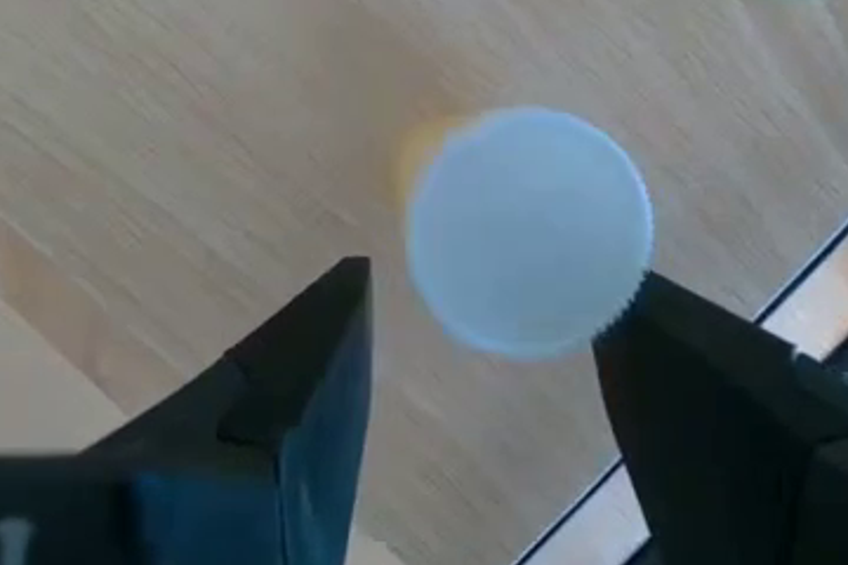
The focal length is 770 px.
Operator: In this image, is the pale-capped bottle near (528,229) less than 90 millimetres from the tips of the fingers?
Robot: yep
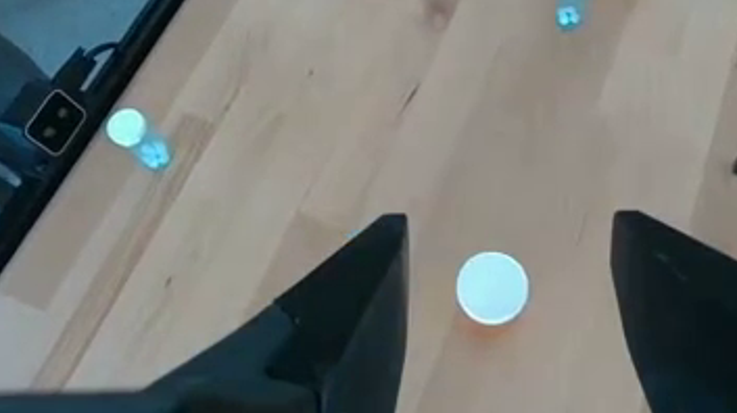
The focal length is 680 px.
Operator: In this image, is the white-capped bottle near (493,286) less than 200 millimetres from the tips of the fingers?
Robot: nope
